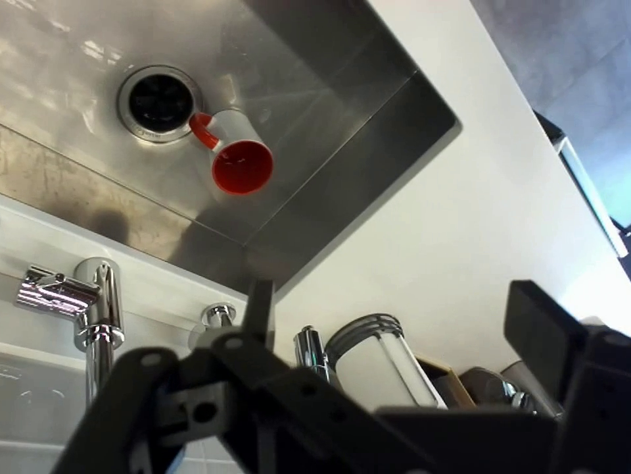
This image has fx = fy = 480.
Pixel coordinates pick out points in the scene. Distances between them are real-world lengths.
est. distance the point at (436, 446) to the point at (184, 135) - 0.707 m
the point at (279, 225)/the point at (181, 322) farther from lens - The point at (279, 225)
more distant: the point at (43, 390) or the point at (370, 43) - The point at (370, 43)
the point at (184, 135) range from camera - 0.730 m
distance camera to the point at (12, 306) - 0.546 m
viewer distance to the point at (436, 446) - 0.087 m
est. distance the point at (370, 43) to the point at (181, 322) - 0.508 m
